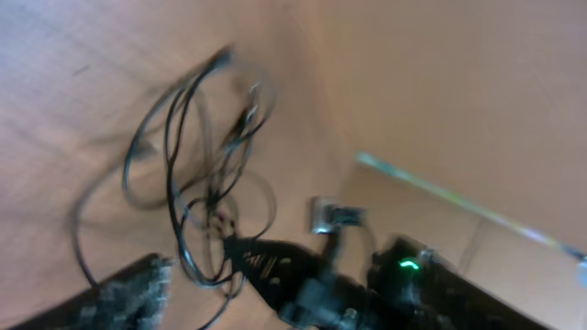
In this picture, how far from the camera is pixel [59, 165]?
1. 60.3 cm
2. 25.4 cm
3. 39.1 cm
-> 2.
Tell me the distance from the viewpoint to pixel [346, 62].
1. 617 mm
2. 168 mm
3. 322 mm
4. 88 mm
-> 1.
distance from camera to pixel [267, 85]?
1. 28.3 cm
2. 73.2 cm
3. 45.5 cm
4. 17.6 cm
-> 3.
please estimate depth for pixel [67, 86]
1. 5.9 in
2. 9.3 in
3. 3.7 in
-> 2.
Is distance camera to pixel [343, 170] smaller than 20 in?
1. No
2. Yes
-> 1.
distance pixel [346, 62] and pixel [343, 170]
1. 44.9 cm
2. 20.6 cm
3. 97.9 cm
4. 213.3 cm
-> 1.
